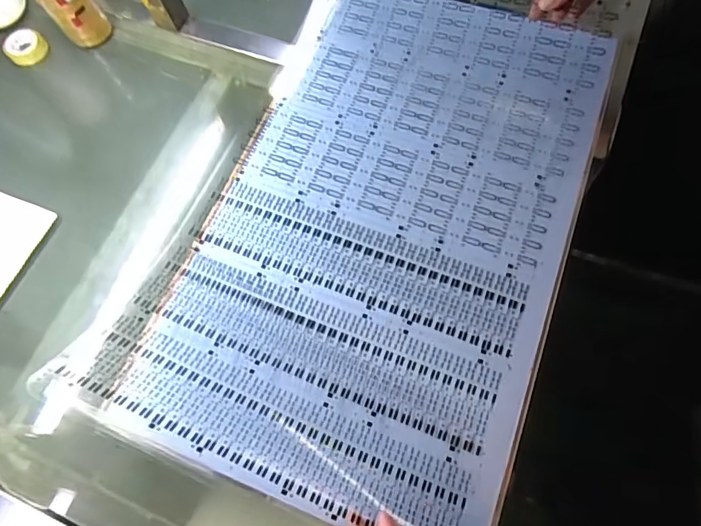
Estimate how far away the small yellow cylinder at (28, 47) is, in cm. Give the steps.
Endpoints: (2, 47), (49, 47)
Physical span: about 5.4 cm
Span in pixels = 49 - 2 = 47 px
Focal length: about 470 px
Distance from the camera = focal length * physical span / span in pixels = 470 * 5.4 / 47 = 54.0 cm
